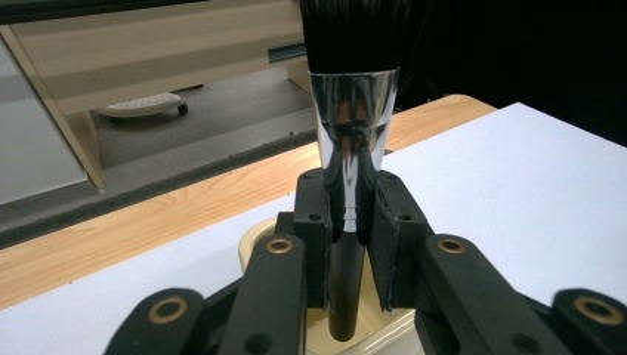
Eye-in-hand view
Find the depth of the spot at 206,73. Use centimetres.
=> Around 127.0 centimetres.
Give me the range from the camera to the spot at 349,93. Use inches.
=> Somewhere near 2.8 inches.
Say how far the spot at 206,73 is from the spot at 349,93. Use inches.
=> The distance is about 52.5 inches.
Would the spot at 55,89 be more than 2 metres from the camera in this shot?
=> No.
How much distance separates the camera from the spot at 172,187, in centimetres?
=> Looks like 129.0 centimetres.
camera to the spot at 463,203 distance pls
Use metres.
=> The spot at 463,203 sits about 0.326 metres away.
